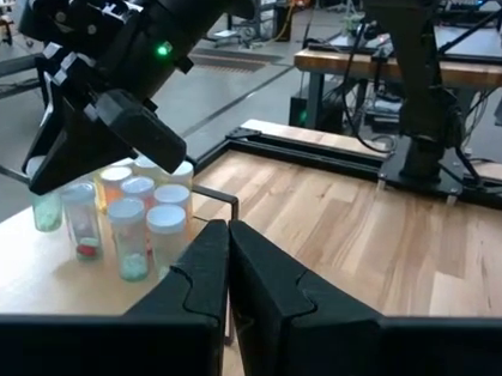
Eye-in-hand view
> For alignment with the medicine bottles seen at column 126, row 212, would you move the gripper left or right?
Left.
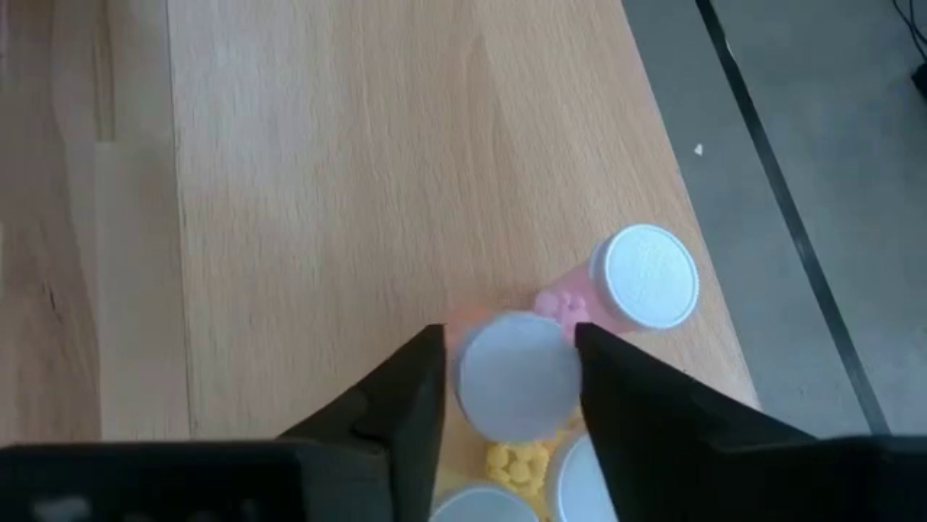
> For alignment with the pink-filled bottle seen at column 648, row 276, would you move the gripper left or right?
Right.
